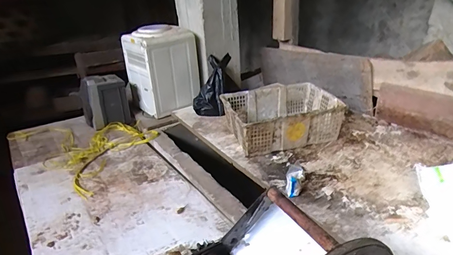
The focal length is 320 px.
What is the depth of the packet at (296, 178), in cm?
110.9
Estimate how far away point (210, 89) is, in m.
1.645
